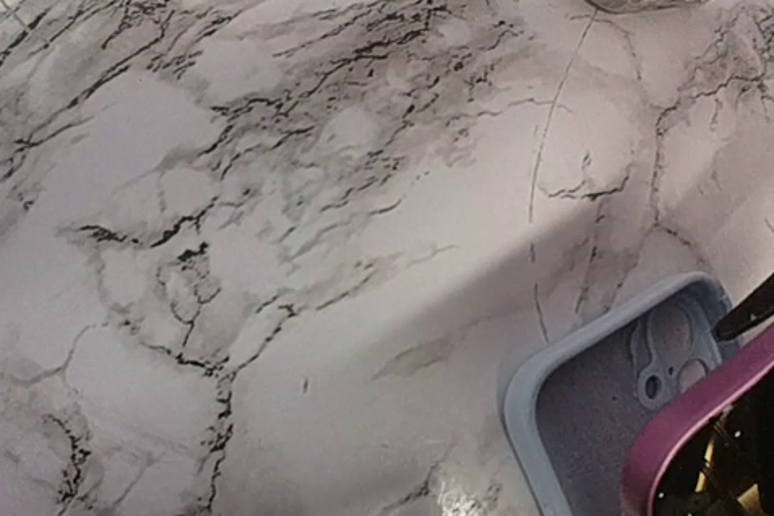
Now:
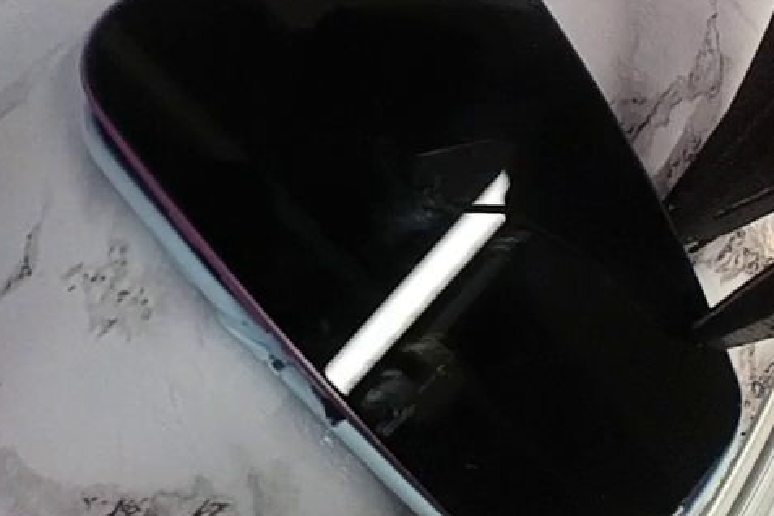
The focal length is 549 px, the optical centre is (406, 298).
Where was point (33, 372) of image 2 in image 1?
out of view
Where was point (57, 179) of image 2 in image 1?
[463, 430]
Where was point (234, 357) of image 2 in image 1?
out of view
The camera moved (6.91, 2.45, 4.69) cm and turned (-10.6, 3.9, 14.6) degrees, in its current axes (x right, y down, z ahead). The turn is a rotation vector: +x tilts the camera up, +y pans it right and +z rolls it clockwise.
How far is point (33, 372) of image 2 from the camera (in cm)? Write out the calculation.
In image 1: out of view, so can't triangulate
Depth by eye: about 7.9 cm
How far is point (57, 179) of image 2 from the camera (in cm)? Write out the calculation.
In image 1: (463, 430)
Lens distortion: too large to triangulate
Depth by eye: about 8.0 cm
